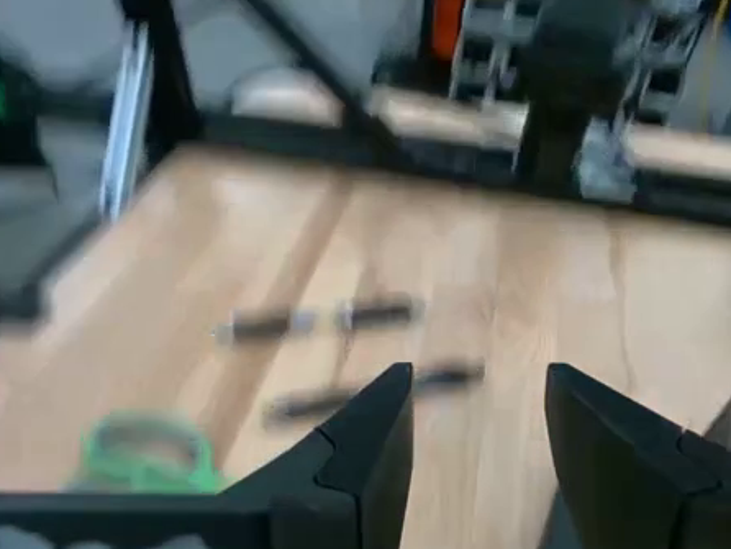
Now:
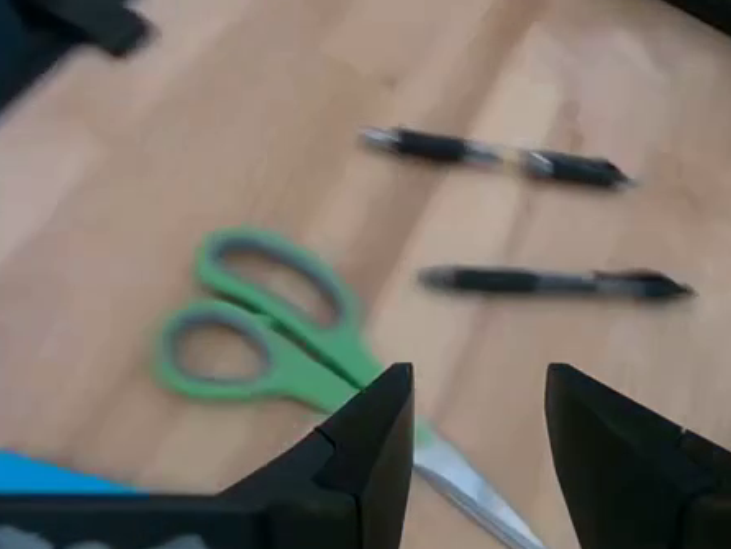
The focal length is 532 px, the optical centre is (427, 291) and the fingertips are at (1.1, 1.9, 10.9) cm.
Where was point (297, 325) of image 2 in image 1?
[161, 477]
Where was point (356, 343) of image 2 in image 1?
[213, 478]
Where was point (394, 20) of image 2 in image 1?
[231, 254]
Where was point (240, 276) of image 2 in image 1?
[116, 457]
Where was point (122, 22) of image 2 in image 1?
[26, 305]
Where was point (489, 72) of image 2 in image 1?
[306, 267]
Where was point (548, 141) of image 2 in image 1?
[356, 297]
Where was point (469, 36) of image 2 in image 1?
[289, 249]
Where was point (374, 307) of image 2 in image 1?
[226, 451]
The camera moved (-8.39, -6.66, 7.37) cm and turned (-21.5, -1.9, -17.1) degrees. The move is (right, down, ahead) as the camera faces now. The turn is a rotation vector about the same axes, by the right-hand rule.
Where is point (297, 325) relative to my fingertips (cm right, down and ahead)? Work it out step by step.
In image 1: (161, 477)
Lens distortion: small
Corrected for the turn = (161, 477) rotated by (21.5, 1.9, 17.1) degrees = (178, 193)
Parallax in y = 193 - 325 = -132 px
Pixels from centre = 193 - 291 = -98 px
Depth = (focal length * move down - pixels from centre * move ahead) / parallax = (532 * (-6.66) - (-98) * 7.37) / (-132) = (-3543.12 - (-722.26)) / (-132) = -2820.86 / (-132) = 21.4 cm
Right of the camera = (x - centre x) * depth / focal length = (297 - 427) * 21.4 / 532 = -5.2 cm
Down from the camera = (y - centre y) * depth / focal length = (325 - 291) * 21.4 / 532 = 1.4 cm
Offset = (right, down, depth) - fingertips = (-5.2, 1.4, 21.4) - (1.1, 1.9, 10.9) = (-6.3, -0.5, 10.5) cm
Between the fingers? no
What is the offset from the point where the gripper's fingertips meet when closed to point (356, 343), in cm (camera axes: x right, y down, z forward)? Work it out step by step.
In image 1: (213, 478)
Lens distortion: small
Corrected for the turn = (213, 478) rotated by (21.5, 1.9, 17.1) degrees = (226, 209)
Parallax in y = 209 - 343 = -134 px
Pixels from centre = 209 - 291 = -82 px
Depth = (focal length * move down - pixels from centre * move ahead) / parallax = (532 * (-6.66) - (-82) * 7.37) / (-134) = (-3543.12 - (-604.34)) / (-134) = -2938.78 / (-134) = 21.9 cm
Right of the camera = (x - centre x) * depth / focal length = (356 - 427) * 21.9 / 532 = -2.9 cm
Down from the camera = (y - centre y) * depth / focal length = (343 - 291) * 21.9 / 532 = 2.1 cm
Offset = (right, down, depth) - fingertips = (-2.9, 2.1, 21.9) - (1.1, 1.9, 10.9) = (-4.0, 0.2, 11.0) cm
Between the fingers? no
